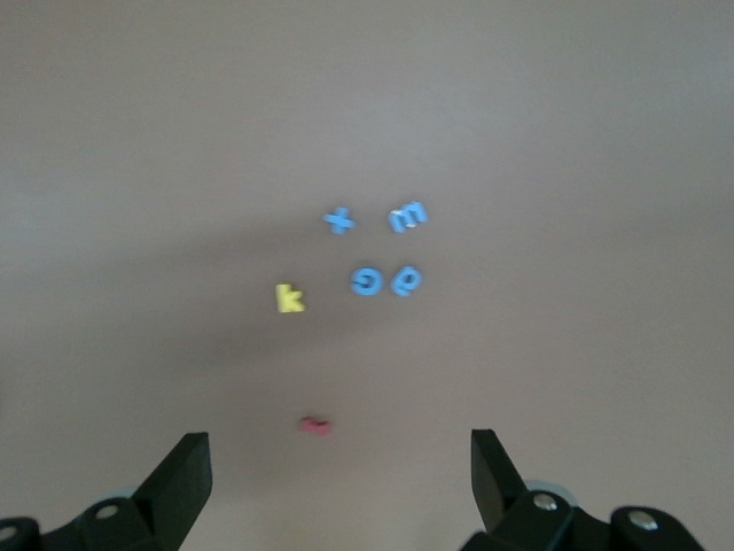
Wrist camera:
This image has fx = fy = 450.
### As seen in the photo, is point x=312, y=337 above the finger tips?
Yes.

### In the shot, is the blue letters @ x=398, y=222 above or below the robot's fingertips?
The blue letters @ x=398, y=222 appears above the robot's fingertips in the shot.

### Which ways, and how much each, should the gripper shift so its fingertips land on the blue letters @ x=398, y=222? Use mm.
46 mm to the right, 82 mm up and 342 mm forward in the gripper frame.

